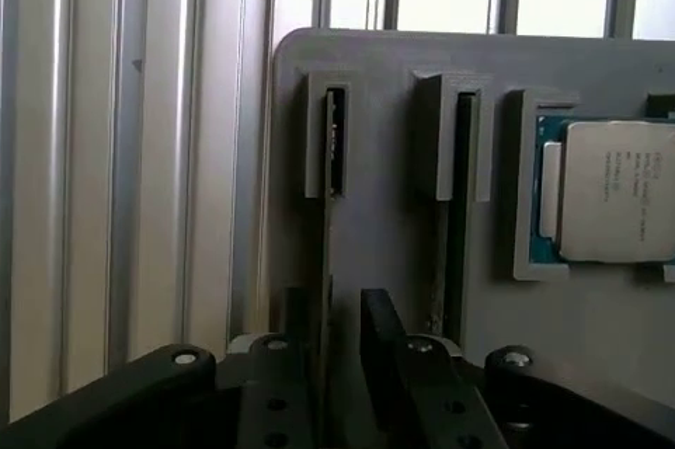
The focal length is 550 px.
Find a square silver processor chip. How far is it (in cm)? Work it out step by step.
Location: (625, 166)
Opposite edges: (618, 261), (627, 121)
Apparent span = √((627 − 618)² + (261 − 121)²) = 140 px
Real span ≈ 4.2 cm
Distance = focal length × real span ÷ apparent span = 550 × 4.2 ÷ 140 = 16.5 cm
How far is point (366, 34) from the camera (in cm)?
17.3
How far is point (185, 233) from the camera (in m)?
0.184
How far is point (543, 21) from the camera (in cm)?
18.0
